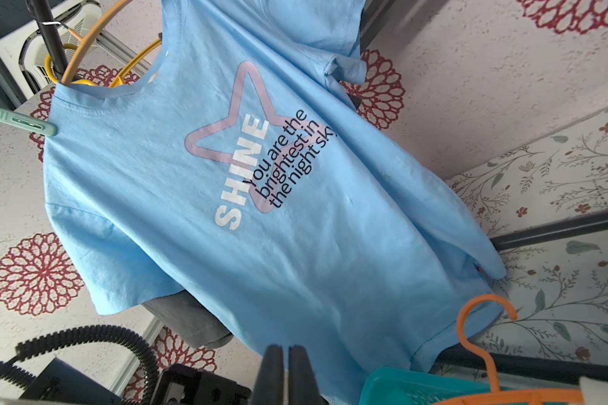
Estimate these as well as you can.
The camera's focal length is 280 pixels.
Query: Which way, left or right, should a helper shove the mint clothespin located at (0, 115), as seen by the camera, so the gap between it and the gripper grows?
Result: left
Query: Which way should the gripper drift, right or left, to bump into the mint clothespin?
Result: left
